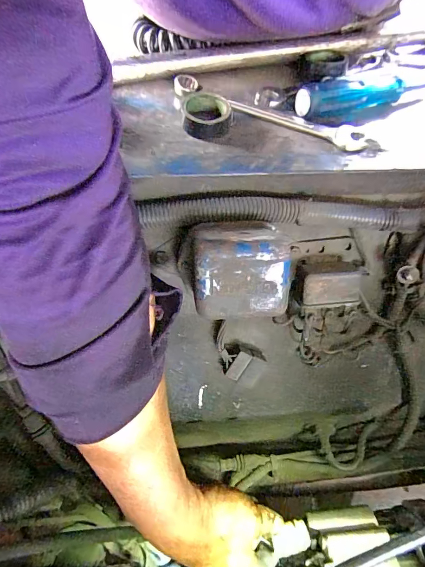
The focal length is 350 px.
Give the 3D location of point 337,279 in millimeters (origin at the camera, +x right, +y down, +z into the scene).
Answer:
(99, -3, 277)

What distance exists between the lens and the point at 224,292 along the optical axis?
22.7 cm

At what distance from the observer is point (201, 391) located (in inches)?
13.24

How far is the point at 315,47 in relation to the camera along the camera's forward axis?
0.343 m

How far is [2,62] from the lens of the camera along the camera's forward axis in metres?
0.145

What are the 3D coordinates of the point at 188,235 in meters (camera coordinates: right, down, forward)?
(-0.018, -0.036, 0.261)

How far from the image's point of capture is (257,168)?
265mm

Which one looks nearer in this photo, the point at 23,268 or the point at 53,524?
the point at 23,268

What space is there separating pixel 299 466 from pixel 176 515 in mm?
199

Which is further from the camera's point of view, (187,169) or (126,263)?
(187,169)

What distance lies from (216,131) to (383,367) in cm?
28.0

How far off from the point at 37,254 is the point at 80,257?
0.022 meters

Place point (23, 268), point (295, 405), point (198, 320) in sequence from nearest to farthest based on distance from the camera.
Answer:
point (23, 268) → point (198, 320) → point (295, 405)

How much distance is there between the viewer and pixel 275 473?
40.3 centimetres

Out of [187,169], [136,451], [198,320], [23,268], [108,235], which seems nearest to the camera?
[23,268]

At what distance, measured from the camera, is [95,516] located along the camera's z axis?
0.996 feet

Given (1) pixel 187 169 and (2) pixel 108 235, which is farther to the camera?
(1) pixel 187 169

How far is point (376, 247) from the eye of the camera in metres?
0.308

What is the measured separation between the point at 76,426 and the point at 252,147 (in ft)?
0.786

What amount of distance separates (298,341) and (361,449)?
16.3 centimetres

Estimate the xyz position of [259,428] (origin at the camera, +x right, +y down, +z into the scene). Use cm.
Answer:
(5.2, 16.1, 38.8)

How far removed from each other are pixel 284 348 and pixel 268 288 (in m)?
0.121

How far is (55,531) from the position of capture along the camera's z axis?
0.276 meters
